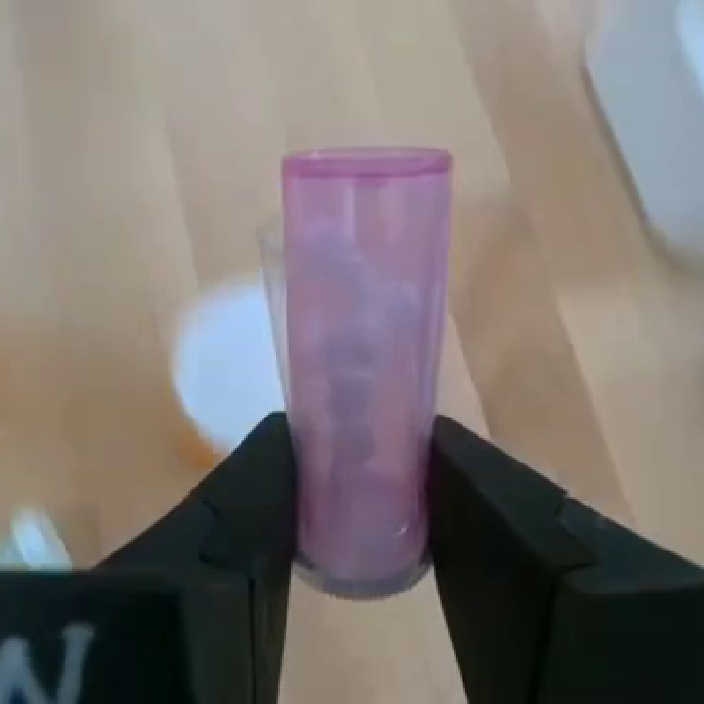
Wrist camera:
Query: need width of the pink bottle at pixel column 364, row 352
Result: I'd put it at 2.3 centimeters.
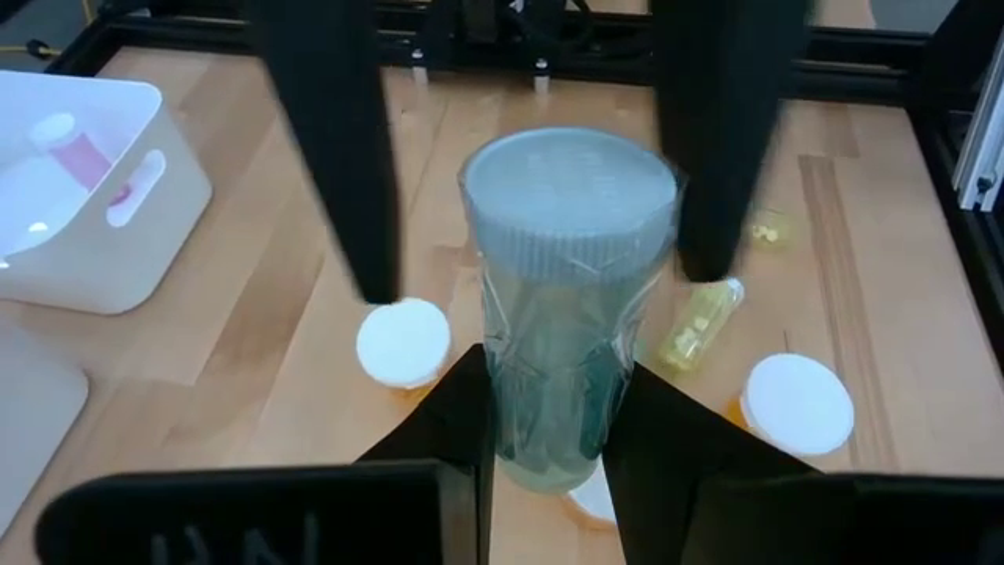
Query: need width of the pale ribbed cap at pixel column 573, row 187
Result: I'd put it at 2.7 centimeters.
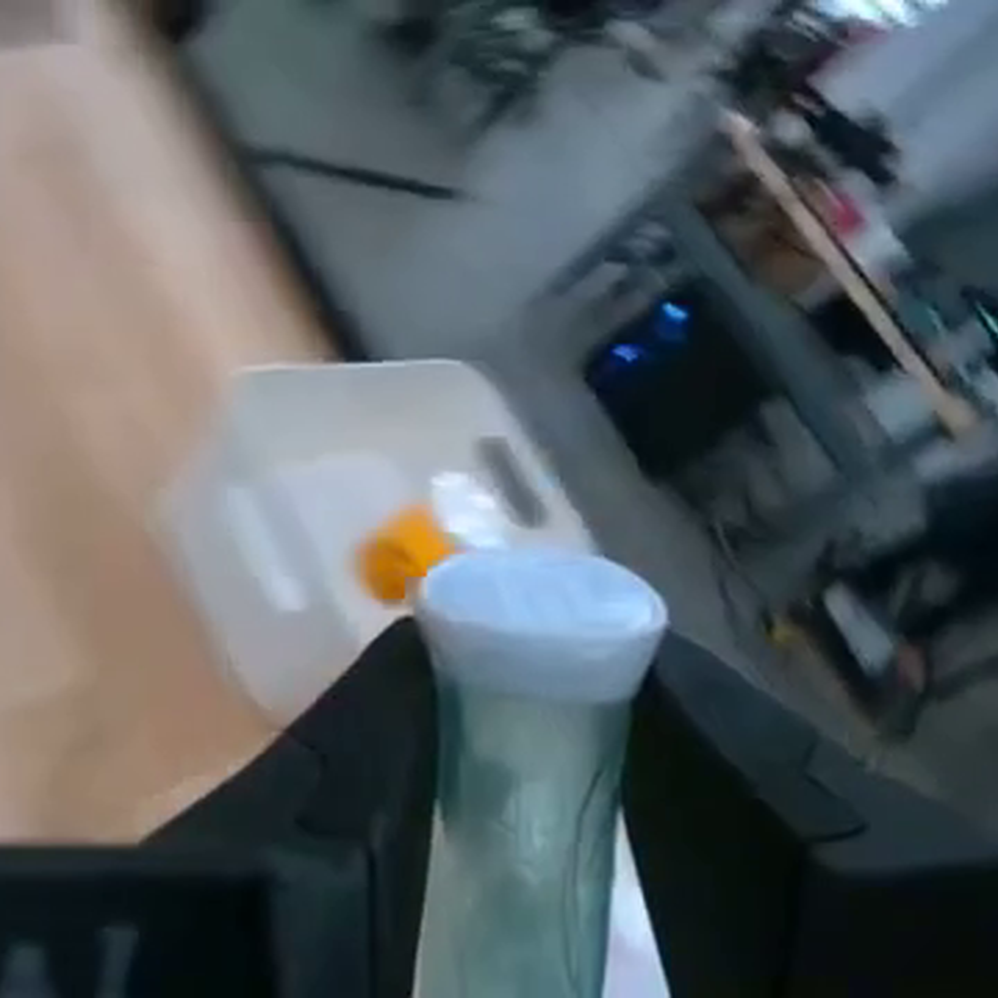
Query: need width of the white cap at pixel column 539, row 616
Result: I'd put it at 2.4 centimeters.
